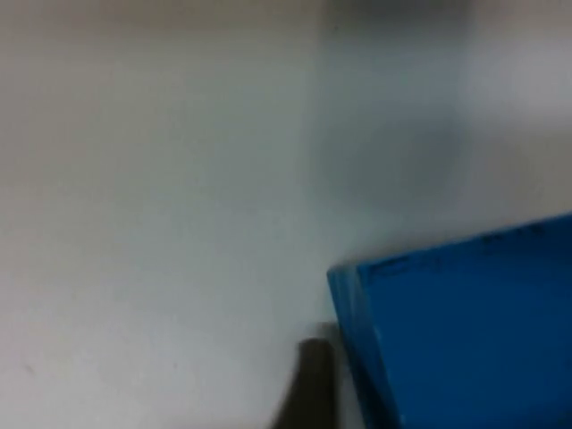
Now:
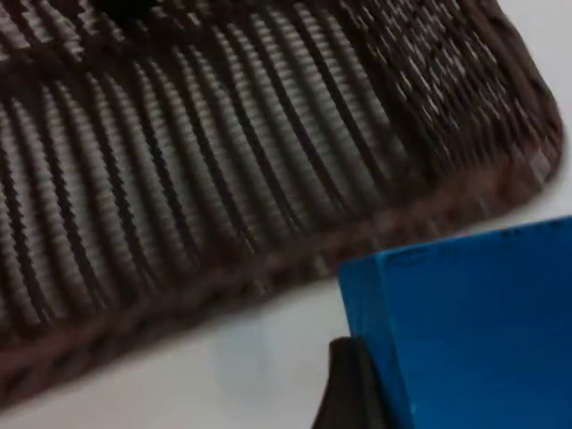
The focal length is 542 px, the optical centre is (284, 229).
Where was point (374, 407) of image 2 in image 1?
on the gripper
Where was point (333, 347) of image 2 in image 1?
on the gripper
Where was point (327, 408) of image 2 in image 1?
on the gripper
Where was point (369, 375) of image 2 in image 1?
on the gripper
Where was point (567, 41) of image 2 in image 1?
out of view
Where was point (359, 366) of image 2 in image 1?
on the gripper
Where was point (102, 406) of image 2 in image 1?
out of view
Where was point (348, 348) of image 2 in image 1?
on the gripper
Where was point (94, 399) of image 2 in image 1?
out of view
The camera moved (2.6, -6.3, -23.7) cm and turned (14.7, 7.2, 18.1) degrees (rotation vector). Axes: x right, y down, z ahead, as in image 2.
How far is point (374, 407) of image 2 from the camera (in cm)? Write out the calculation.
In image 1: it moves with the camera, so can't triangulate
Depth ~ 8.5 cm
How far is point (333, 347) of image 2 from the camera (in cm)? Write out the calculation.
In image 1: it moves with the camera, so can't triangulate
Depth ~ 11.1 cm
